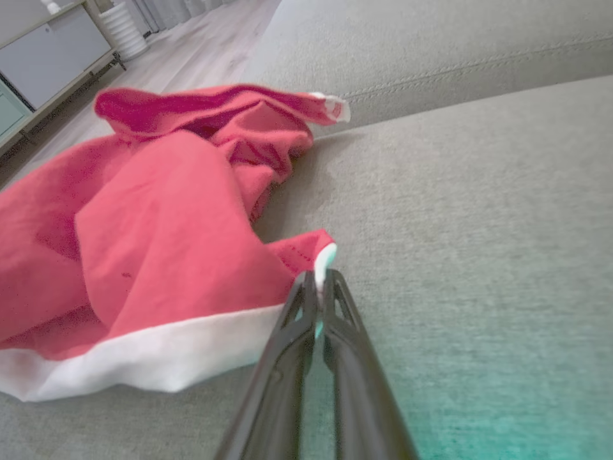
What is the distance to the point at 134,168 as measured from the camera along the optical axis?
0.141 meters

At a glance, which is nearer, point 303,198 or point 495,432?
point 495,432

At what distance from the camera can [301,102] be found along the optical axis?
0.679 feet

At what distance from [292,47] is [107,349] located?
435mm

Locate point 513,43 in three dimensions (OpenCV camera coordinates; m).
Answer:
(0.199, -0.180, 0.304)

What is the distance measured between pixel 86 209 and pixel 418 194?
0.146 m

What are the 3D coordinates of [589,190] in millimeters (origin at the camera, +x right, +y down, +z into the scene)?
(115, -16, 123)

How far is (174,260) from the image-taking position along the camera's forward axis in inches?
3.87

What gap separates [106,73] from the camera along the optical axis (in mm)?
2721

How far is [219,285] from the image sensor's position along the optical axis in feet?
0.295

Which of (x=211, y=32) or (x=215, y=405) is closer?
(x=215, y=405)

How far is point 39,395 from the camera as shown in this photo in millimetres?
126

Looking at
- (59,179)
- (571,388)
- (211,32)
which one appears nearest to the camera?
(571,388)

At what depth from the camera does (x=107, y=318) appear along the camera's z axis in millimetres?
114

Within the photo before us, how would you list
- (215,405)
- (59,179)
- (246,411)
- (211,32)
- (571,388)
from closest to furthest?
(246,411) → (571,388) → (215,405) → (59,179) → (211,32)

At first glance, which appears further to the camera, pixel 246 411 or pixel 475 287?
pixel 475 287

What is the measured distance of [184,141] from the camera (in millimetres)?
146

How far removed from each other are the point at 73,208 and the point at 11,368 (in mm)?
75

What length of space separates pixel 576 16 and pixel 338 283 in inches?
15.22

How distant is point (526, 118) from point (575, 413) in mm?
160

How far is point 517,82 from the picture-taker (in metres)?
0.305

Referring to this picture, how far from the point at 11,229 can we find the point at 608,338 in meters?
0.212

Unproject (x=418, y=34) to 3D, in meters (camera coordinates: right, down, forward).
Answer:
(0.120, -0.210, 0.347)
